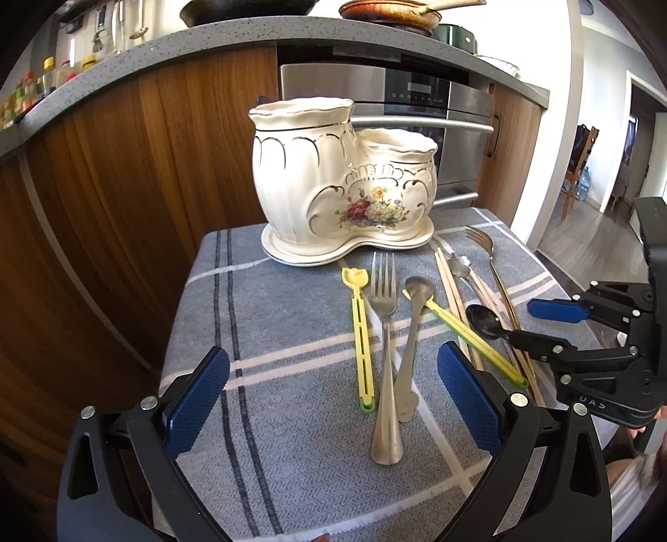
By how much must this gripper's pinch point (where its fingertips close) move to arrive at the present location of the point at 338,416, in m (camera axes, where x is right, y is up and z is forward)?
(0.003, -0.057, 0.019)

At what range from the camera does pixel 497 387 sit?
0.07m

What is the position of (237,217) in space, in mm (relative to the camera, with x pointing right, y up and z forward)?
(-173, 105, 433)

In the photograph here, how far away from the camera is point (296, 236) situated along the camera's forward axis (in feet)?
0.72

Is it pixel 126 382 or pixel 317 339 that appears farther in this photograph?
pixel 126 382

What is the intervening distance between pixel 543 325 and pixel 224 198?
48.4 centimetres

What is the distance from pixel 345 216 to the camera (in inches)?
8.45

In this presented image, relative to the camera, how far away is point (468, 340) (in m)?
0.18

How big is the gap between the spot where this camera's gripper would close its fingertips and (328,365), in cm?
5.7

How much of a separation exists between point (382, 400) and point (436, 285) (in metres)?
0.13

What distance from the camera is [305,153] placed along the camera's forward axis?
0.17 m

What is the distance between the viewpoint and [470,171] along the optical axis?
0.63 meters

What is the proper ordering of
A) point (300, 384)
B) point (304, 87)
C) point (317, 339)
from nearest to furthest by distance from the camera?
point (300, 384) < point (317, 339) < point (304, 87)

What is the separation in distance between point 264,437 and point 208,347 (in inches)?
3.46

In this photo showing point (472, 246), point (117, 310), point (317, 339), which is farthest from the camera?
point (117, 310)

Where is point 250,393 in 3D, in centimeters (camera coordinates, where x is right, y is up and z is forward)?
(-5.8, -8.3, 16.0)

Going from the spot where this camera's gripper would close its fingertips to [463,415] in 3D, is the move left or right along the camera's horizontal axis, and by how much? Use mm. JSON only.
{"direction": "right", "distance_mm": 49}

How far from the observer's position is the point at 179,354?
179 millimetres

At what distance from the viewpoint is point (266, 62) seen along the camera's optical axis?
28.0 cm

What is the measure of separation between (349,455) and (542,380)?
17.1 cm

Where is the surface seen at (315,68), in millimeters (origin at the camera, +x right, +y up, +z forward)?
(-30, 337, 318)

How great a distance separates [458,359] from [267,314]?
0.16 meters

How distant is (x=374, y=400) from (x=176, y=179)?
407mm

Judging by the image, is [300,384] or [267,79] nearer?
[300,384]

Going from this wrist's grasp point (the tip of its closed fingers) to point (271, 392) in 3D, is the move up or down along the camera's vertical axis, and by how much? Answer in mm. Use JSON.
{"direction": "down", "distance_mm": 46}

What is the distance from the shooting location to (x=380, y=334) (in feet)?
0.65

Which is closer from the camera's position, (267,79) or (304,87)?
(267,79)
